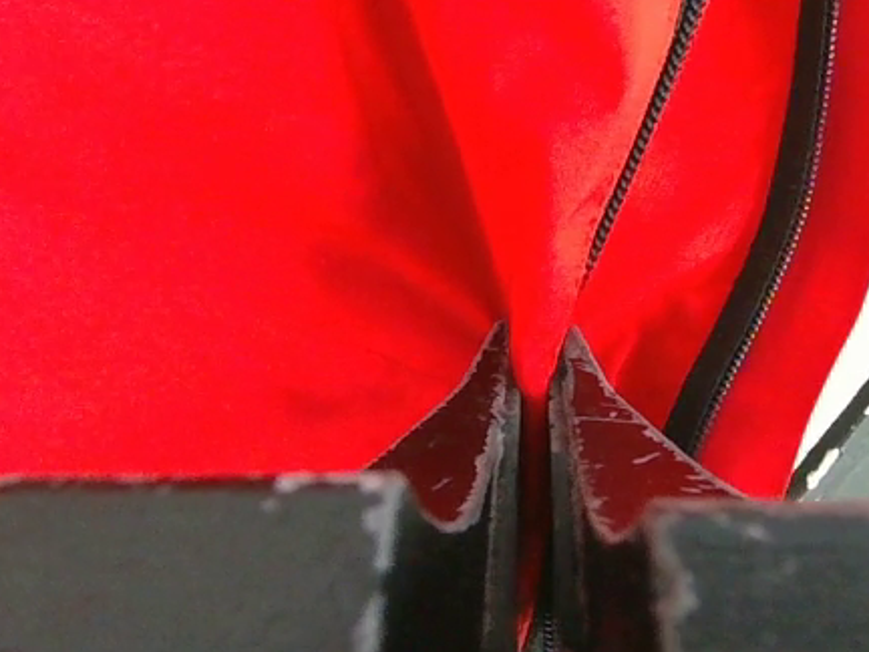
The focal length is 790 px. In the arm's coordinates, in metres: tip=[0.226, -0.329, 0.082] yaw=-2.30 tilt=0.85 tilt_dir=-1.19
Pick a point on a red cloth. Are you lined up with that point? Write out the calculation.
Red cloth: at (272, 57)
Where the gripper would land if it went straight down: (484, 315)
Offset right in the image ≈ -0.041 m
Offset up in the image ≈ 0.056 m
Image right, in the arm's axes = (cos(yaw), sin(yaw)) = (cos(-2.30), sin(-2.30)) = (-0.666, -0.746)
Image up, in the arm's axes = (-sin(yaw), cos(yaw)) = (0.746, -0.666)
Move = offset right * image right + offset up * image up = -0.041 * (-0.666, -0.746) + 0.056 * (0.746, -0.666) = (0.069, -0.007) m
New position = tip + move = (0.226, -0.329) + (0.069, -0.007) = (0.295, -0.336) m
Length of the move = sqrt(0.069^2 + (-0.007)^2) = 0.069 m
Lined up (within 0.02 m)? 0.069 >= 0.02, so no
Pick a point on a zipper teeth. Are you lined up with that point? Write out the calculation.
Zipper teeth: at (831, 21)
Where the gripper would land if it went straight down: (484, 315)
Offset right in the image ≈ 0.079 m
Offset up in the image ≈ 0.066 m
Image right, in the arm's axes = (cos(yaw), sin(yaw)) = (cos(-2.30), sin(-2.30)) = (-0.666, -0.746)
Image up, in the arm's axes = (-sin(yaw), cos(yaw)) = (0.746, -0.666)
Move = offset right * image right + offset up * image up = 0.079 * (-0.666, -0.746) + 0.066 * (0.746, -0.666) = (-0.003, -0.103) m
New position = tip + move = (0.226, -0.329) + (-0.003, -0.103) = (0.223, -0.432) m
Length of the move = sqrt((-0.003)^2 + (-0.103)^2) = 0.103 m
Lined up (within 0.02 m)? 0.103 >= 0.02, so no
